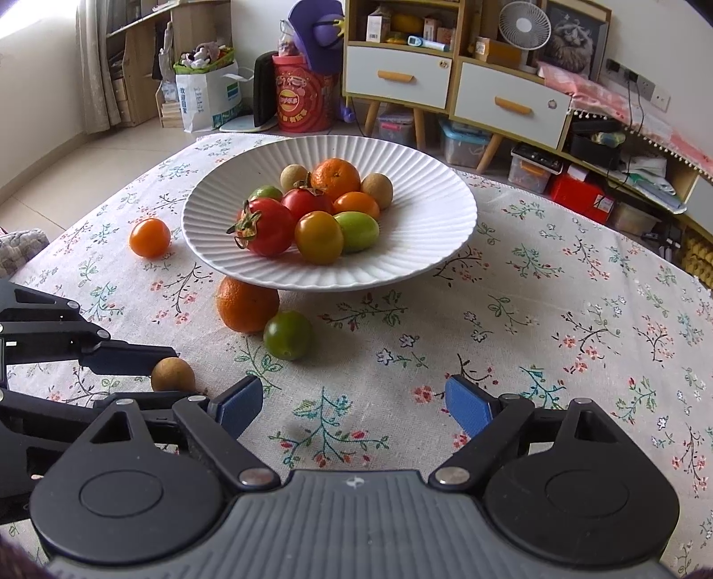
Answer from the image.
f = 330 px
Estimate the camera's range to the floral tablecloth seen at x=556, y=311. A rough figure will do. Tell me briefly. Estimated at 8 inches.
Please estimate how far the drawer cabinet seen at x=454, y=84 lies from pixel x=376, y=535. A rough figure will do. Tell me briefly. 45 inches or so.
